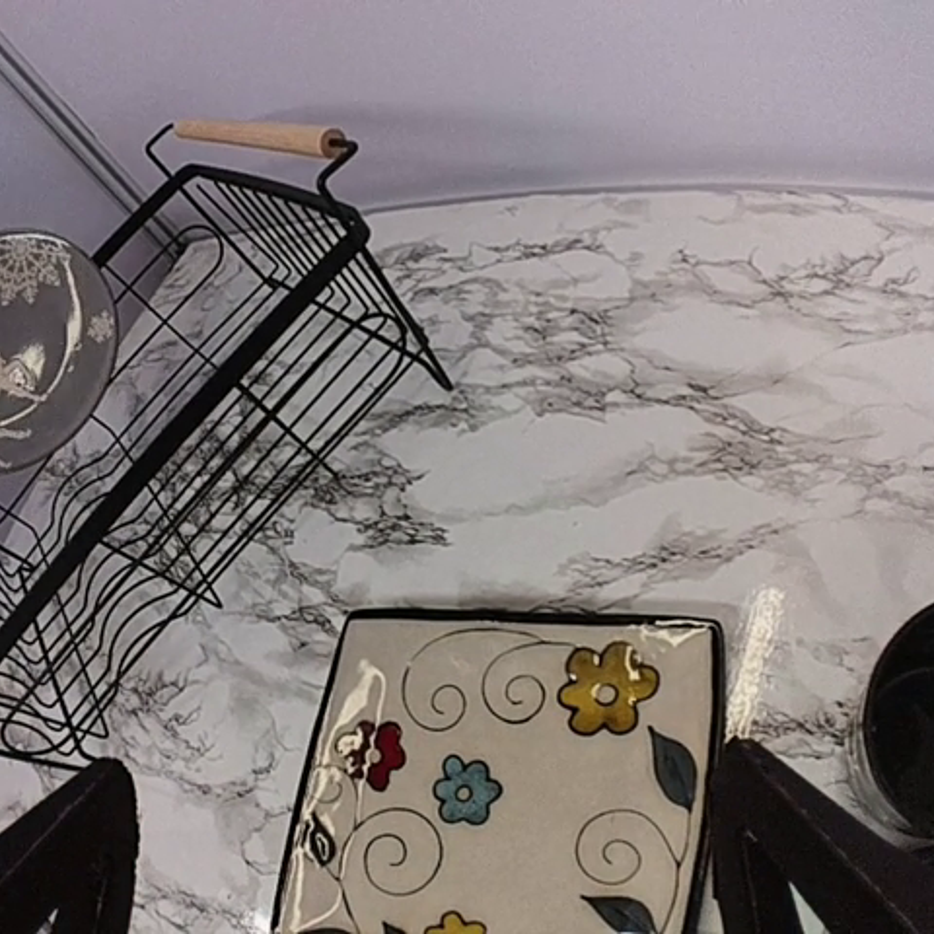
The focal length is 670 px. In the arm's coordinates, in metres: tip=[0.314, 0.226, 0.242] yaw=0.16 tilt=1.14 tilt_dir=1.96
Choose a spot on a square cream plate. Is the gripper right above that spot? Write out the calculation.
Square cream plate: pixel (502, 783)
Going straight down, the gripper lands at: (634, 840)
Gap right in the picture ≈ -0.061 m
Gap up in the picture ≈ 0.036 m
Picture right, in the arm's axes = (cos(yaw), sin(yaw)) = (cos(0.16), sin(0.16)) = (0.987, 0.159)
Picture up, in the arm's axes = (-sin(yaw), cos(yaw)) = (-0.159, 0.987)
Move = gap right × picture right + gap up × picture up = -0.061 × (0.987, 0.159) + 0.036 × (-0.159, 0.987) = (-0.066, 0.026) m
Target = tip + move = (0.314, 0.226) + (-0.066, 0.026) = (0.248, 0.252) m
Length of the move = √((-0.066)² + 0.026²) = 0.071 m
Lined up (within 0.02 m)? 0.071 ≥ 0.02, so no
